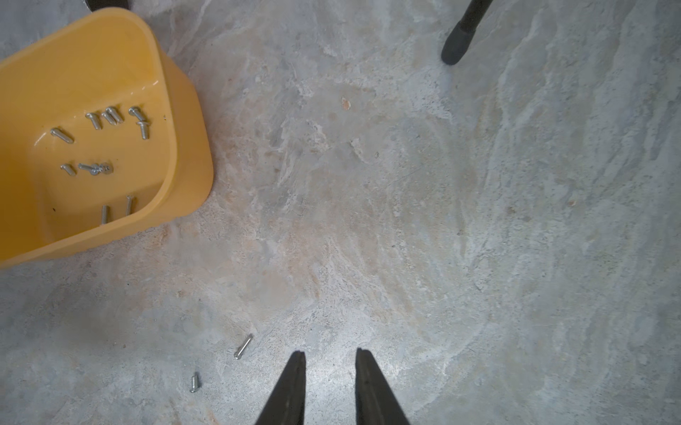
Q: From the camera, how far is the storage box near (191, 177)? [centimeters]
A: Approximately 20.3cm.
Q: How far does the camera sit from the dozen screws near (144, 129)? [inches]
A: Estimated at 10.0in.
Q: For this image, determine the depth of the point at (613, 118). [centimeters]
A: About 19.0cm.
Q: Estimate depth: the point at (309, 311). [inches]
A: Depth: 8.9in.
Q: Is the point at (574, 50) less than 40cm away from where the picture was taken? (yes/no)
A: Yes
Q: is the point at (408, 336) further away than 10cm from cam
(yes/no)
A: Yes
